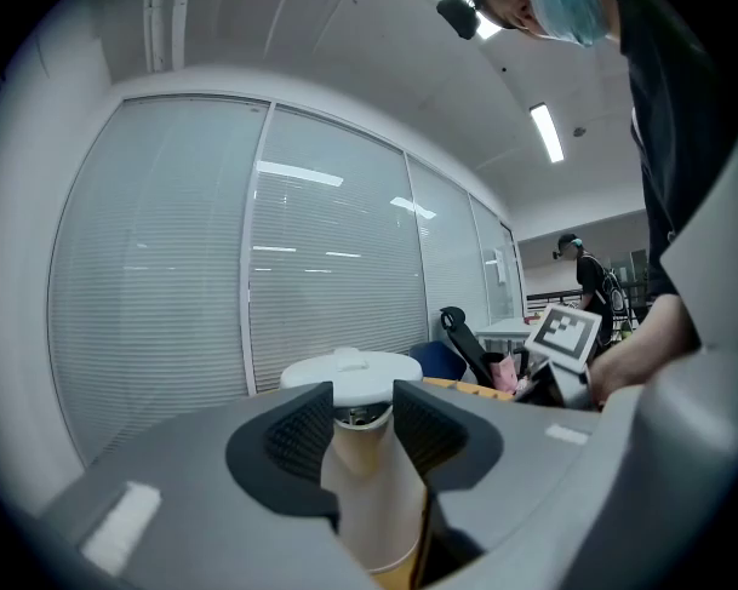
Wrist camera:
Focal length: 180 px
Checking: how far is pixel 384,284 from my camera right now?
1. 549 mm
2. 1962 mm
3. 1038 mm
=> 3
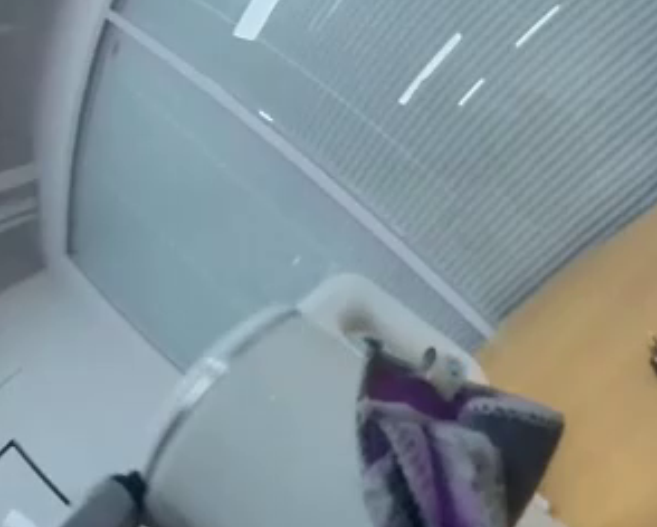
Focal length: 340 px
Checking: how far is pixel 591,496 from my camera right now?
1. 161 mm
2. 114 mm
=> 1
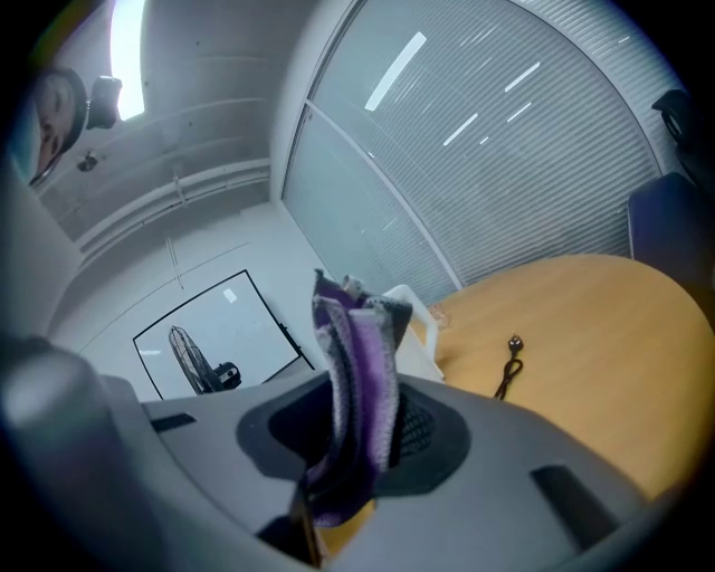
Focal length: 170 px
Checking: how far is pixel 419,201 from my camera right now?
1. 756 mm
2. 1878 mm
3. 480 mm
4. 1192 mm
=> 1
